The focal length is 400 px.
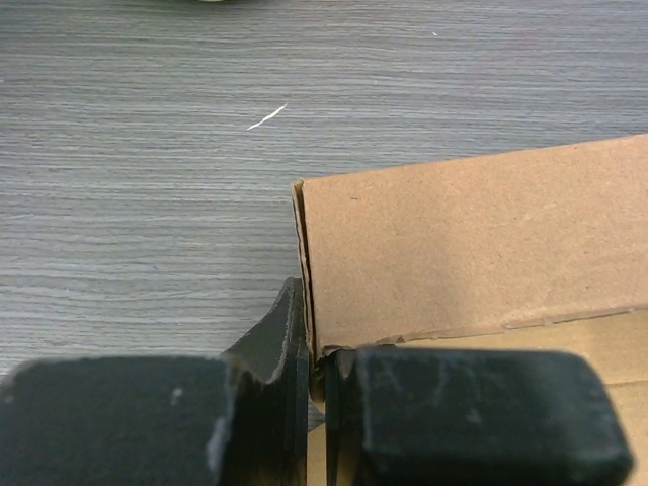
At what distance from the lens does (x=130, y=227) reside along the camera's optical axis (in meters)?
0.197

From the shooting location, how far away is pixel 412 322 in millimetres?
84

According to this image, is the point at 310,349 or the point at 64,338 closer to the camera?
the point at 310,349

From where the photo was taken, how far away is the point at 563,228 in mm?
91

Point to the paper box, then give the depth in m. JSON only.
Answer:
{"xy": [477, 243], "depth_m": 0.091}

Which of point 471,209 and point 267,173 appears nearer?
point 471,209

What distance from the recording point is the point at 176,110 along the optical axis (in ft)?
0.716

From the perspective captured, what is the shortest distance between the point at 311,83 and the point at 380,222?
0.154 m

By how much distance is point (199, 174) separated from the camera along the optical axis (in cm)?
20.6

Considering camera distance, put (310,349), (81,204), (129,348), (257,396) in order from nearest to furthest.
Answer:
(257,396) → (310,349) → (129,348) → (81,204)

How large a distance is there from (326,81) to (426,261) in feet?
0.544

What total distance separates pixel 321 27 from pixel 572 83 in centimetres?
14.8

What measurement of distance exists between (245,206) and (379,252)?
121mm

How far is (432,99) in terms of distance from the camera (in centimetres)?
21.9

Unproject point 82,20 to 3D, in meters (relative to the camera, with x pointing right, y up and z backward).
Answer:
(-0.147, 0.137, -0.239)

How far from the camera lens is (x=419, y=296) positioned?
0.087 meters

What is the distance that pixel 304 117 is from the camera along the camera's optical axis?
21.6cm

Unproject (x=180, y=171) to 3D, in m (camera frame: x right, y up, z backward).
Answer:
(-0.075, 0.038, -0.206)
